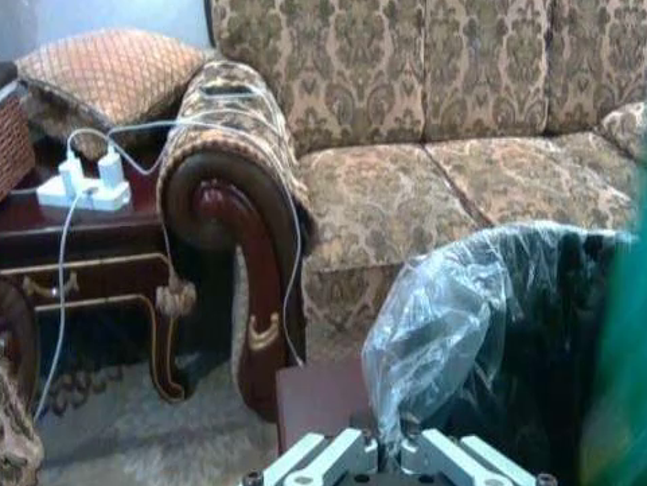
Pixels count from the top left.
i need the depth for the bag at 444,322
17.5 centimetres
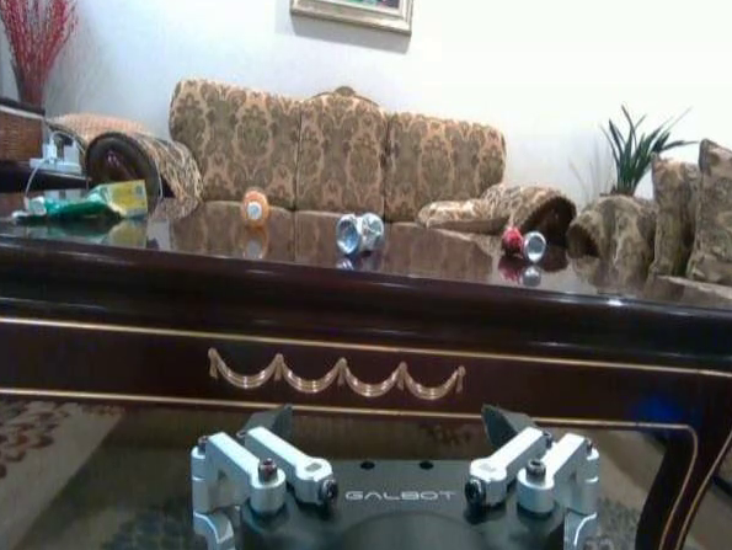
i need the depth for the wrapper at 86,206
76.9 centimetres
